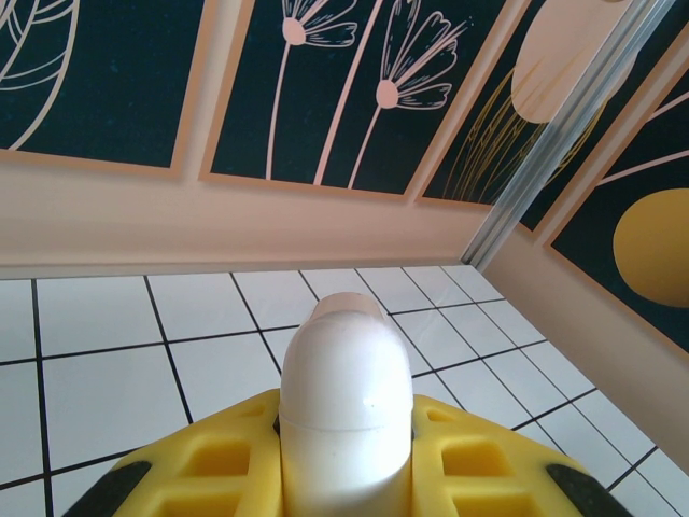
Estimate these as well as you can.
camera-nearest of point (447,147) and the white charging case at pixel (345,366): the white charging case at pixel (345,366)
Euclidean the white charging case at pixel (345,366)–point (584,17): 29.2 inches
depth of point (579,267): 28.8 inches
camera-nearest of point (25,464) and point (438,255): point (25,464)
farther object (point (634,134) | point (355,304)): point (634,134)
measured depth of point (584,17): 24.0 inches
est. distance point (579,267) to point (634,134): 9.0 inches
